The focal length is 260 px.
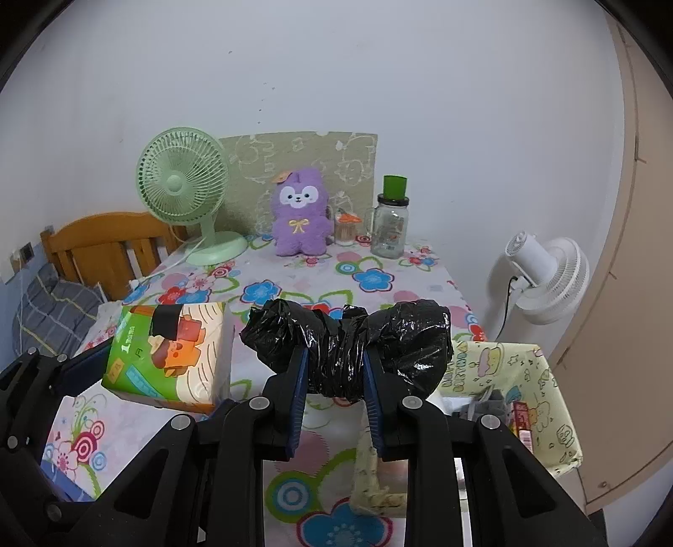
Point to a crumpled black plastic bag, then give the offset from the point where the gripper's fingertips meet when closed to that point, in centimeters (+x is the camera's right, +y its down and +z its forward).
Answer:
(349, 347), offset (0.6, -1.1, -1.8)

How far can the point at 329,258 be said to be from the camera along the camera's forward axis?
58.3 centimetres

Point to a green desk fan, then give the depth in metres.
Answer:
(185, 189), 0.422 metres

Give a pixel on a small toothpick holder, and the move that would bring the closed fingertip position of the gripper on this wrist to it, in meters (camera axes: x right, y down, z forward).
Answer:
(346, 229), offset (0.028, -0.181, 0.492)

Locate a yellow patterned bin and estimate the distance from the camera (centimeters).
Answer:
(521, 378), 23.0 centimeters

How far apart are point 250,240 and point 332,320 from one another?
0.616 meters

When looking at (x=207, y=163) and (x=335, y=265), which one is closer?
(x=207, y=163)

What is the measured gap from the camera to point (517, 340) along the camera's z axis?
0.965 meters

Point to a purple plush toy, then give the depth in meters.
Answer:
(300, 219), 0.565 meters

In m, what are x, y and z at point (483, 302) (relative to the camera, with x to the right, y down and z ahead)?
(0.547, 0.051, 0.840)

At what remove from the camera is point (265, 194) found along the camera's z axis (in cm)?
65.5

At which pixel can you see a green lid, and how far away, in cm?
[395, 187], 51.4 cm

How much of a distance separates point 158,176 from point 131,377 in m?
0.479

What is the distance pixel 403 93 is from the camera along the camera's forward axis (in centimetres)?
49.7

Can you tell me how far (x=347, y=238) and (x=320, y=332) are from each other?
54.5 cm

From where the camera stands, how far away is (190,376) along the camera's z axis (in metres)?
0.096

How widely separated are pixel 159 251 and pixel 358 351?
0.876 meters

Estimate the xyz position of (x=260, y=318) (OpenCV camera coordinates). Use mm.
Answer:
(-36, 15, 123)

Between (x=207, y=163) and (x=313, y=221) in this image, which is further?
(x=313, y=221)

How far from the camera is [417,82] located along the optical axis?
0.475m

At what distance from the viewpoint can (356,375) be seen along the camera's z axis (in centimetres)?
10.7

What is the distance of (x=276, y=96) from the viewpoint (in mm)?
508

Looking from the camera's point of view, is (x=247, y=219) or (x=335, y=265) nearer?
(x=335, y=265)
